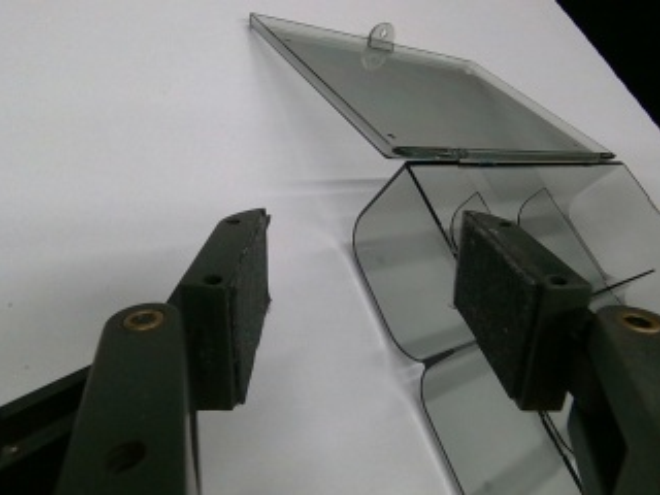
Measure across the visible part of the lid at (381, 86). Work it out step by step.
Actual span ≈ 15.3 cm
Edges: (252, 27), (544, 162)
Span in pixels = √((544 − 252)² + (162 − 27)²) = 322 px
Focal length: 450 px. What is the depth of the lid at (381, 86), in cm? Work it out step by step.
Depth = focal length × actual span / span in pixels = 450 × 15.3 / 322 = 21.4 cm
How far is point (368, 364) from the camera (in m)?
0.158
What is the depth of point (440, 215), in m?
0.206
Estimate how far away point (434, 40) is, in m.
0.324
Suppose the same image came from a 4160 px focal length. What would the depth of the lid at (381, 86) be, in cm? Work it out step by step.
Depth = focal length × actual span / span in pixels = 4160 × 15.3 / 322 = 197.7 cm
